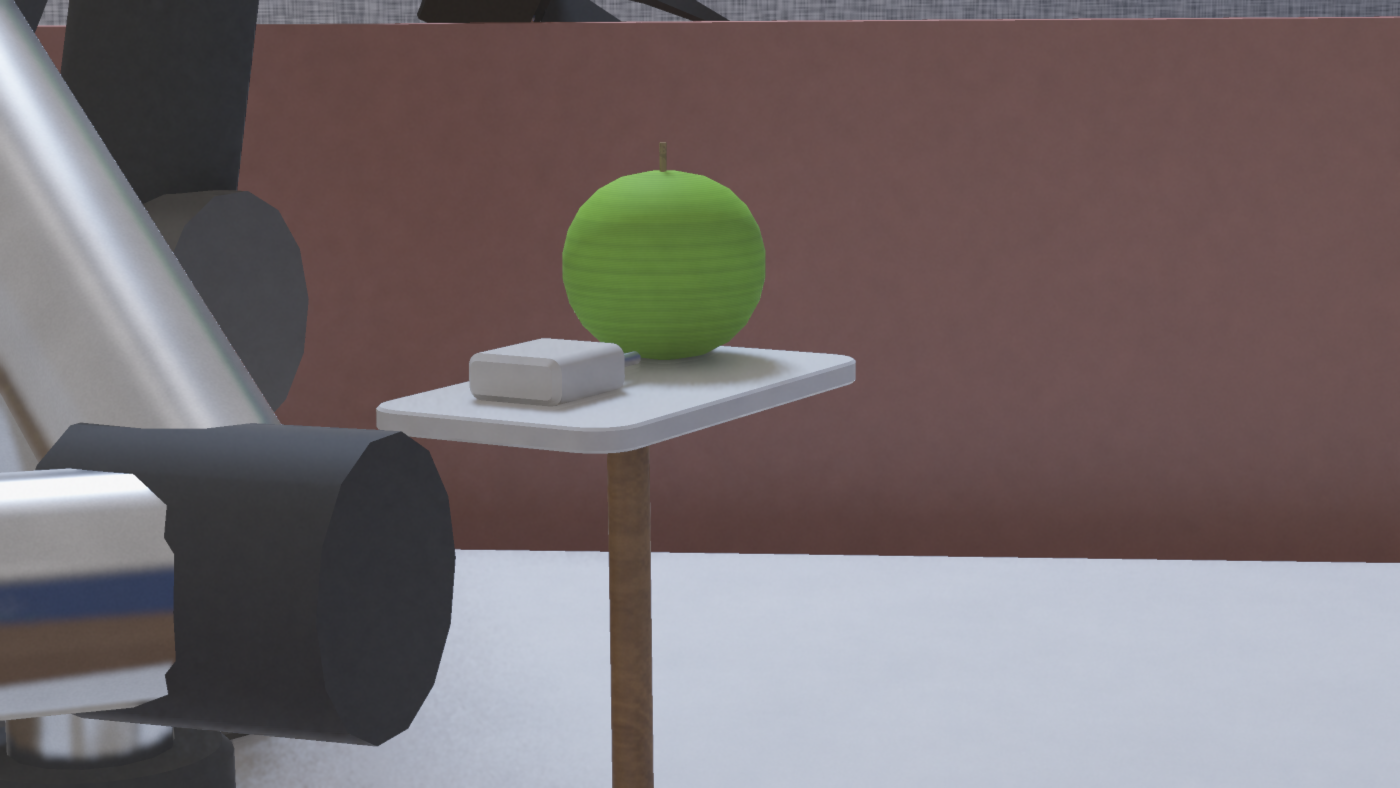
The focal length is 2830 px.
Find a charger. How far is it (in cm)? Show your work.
Position in the image: (548, 371)
Edges: (469, 366), (624, 378)
Apparent size = sqrt((624 - 469)^2 + (378 - 366)^2) = 155 px
True size: about 5.2 cm
Depth = focal length * true size / apparent size = 2830 * 5.2 / 155 = 94.9 cm
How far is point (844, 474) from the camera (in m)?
1.569
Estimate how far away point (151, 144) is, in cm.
113.5
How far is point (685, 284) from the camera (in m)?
0.961
